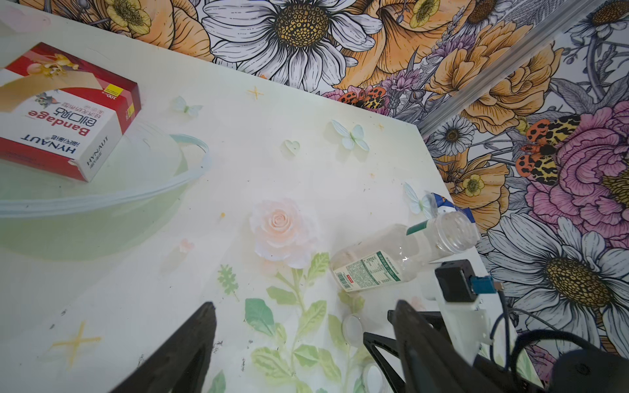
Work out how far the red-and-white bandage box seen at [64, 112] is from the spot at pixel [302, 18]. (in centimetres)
Approx. 38.3 centimetres

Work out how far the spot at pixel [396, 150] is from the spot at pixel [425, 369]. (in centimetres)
Approx. 62.7 centimetres

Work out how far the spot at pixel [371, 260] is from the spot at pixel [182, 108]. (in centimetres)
Approx. 37.1 centimetres

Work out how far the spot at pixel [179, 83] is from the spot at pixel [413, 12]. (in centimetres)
Approx. 47.8 centimetres

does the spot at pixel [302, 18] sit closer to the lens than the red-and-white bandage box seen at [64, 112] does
No

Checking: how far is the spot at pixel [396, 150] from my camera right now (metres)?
Approx. 0.639 metres

